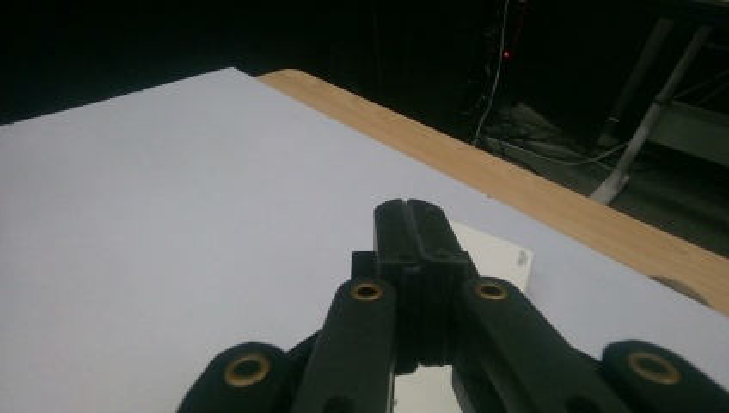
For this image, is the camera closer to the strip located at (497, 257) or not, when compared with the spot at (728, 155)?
Yes

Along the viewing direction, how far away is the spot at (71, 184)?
Roughly 30.5 cm from the viewpoint.

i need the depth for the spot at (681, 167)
173.2 cm or so.

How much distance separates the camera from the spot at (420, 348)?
Its depth is about 8.0 cm.

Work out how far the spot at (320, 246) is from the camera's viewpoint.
The spot at (320, 246) sits about 26.8 cm away.

